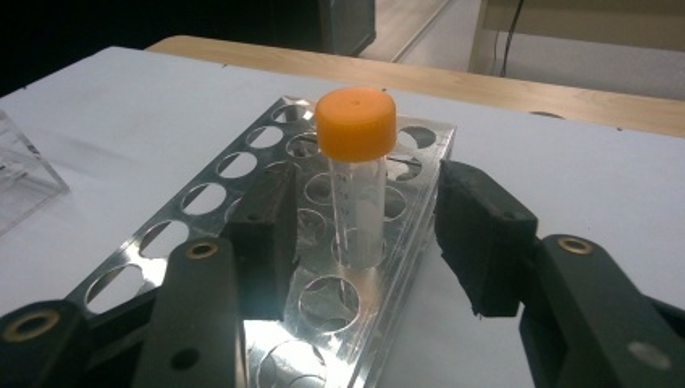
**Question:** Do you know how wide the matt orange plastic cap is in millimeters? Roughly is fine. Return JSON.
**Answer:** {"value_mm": 20}

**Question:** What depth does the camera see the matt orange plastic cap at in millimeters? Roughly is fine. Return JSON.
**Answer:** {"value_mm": 87}

